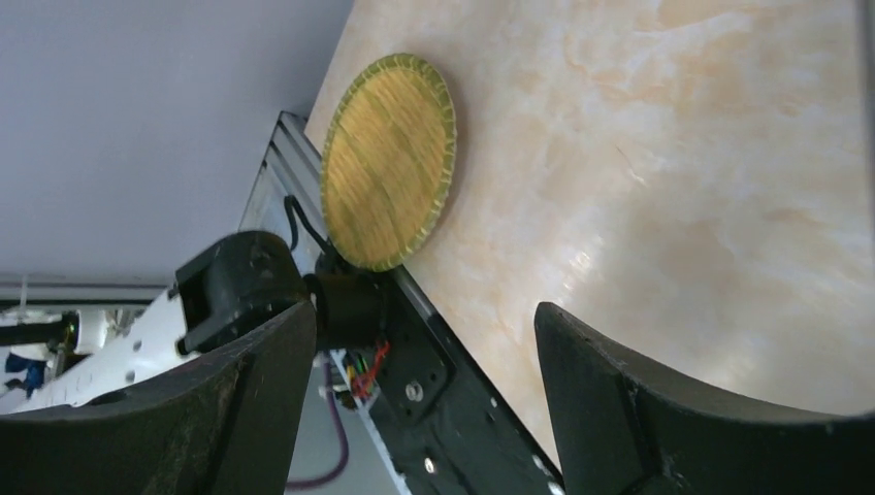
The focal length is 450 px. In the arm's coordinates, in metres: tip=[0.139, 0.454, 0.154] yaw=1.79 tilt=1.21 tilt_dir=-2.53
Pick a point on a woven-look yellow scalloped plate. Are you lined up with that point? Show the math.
Woven-look yellow scalloped plate: at (390, 139)
Going straight down, the gripper lands at: (608, 318)
Offset right in the picture ~ -0.175 m
Offset up in the picture ~ 0.154 m
Picture right, in the arm's axes = (cos(yaw), sin(yaw)) = (cos(1.79), sin(1.79)) = (-0.217, 0.976)
Picture up, in the arm's axes = (-sin(yaw), cos(yaw)) = (-0.976, -0.217)
Move = offset right * picture right + offset up * picture up = -0.175 * (-0.217, 0.976) + 0.154 * (-0.976, -0.217) = (-0.112, -0.204) m
Target = tip + move = (0.139, 0.454) + (-0.112, -0.204) = (0.027, 0.250) m
Distance to move = sqrt((-0.112)**2 + (-0.204)**2) = 0.233 m
Lined up (within 0.02 m)? 0.233 >= 0.02, so no
